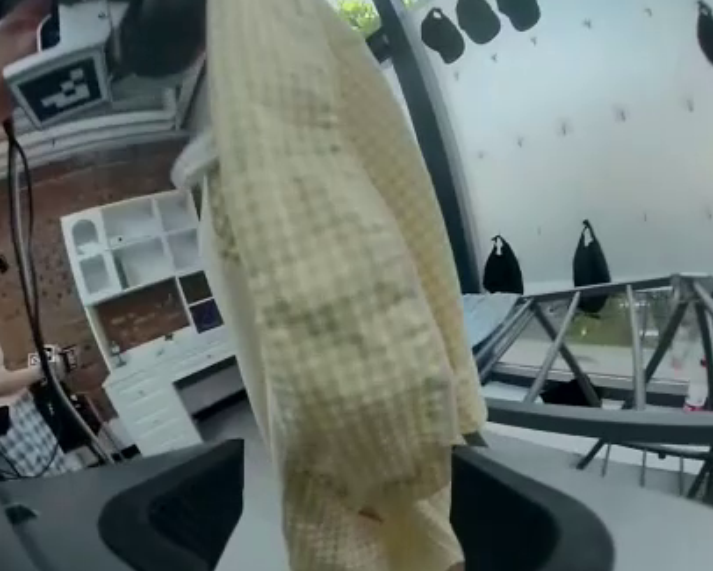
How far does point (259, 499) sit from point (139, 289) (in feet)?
5.599

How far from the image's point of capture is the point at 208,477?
0.057 metres

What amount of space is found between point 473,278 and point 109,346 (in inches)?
93.26

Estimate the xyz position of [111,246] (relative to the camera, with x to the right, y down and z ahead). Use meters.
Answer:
(-1.714, -0.327, 1.482)

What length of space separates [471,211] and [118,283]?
85.30 inches

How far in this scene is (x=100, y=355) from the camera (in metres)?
1.488

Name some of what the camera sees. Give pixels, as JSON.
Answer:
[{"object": "cloth", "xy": [334, 317]}]

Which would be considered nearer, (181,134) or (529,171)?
(529,171)

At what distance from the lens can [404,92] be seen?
92.6cm

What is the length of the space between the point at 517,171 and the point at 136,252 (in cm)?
232.1

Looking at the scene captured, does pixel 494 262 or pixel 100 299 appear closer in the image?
pixel 494 262

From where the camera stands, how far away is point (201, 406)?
6.587 feet

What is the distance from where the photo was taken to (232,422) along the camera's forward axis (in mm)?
1848

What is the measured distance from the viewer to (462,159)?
952 mm

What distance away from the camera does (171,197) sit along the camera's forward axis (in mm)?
1796

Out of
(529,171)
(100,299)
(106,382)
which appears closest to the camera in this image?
(529,171)

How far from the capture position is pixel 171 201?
70.77 inches

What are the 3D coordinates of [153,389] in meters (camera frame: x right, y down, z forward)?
(-1.246, 0.603, 1.305)
